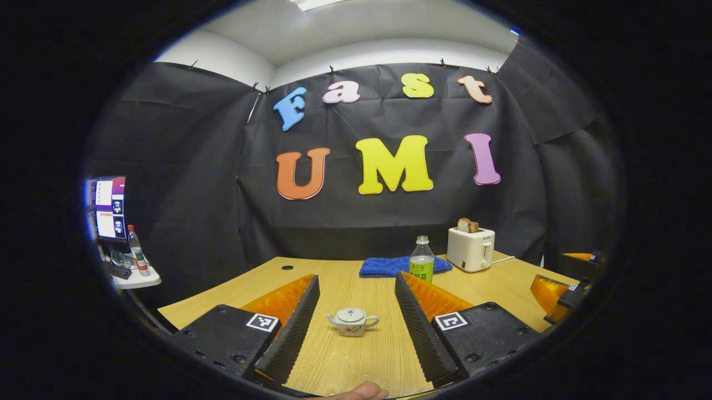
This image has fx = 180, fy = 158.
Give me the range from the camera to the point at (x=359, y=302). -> 15.8 inches
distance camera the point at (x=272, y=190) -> 33.0 inches
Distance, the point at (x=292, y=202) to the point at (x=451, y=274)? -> 30.1 inches
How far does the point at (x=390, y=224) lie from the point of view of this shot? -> 29.8 inches
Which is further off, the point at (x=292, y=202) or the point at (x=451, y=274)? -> the point at (x=292, y=202)
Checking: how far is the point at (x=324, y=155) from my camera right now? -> 32.9 inches
